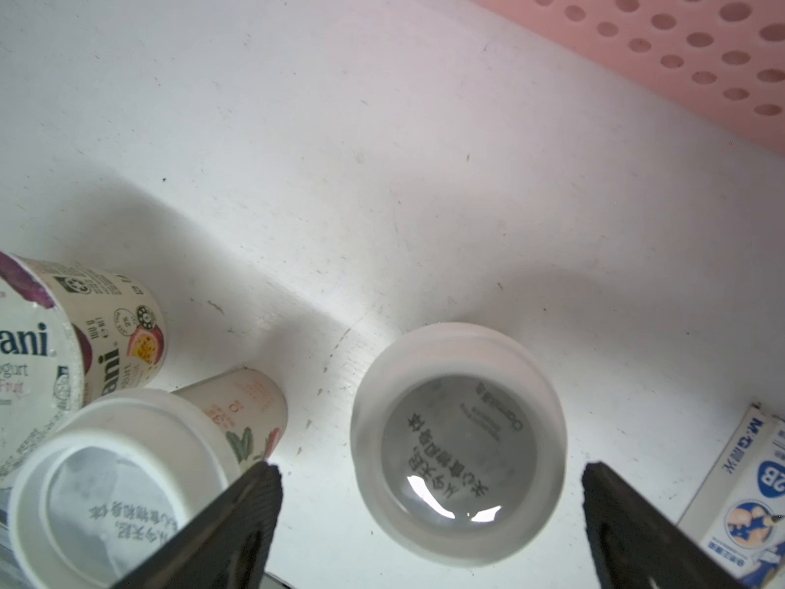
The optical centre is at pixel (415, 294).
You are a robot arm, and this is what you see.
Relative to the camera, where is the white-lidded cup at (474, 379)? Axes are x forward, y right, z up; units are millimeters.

(105, 18, -26)

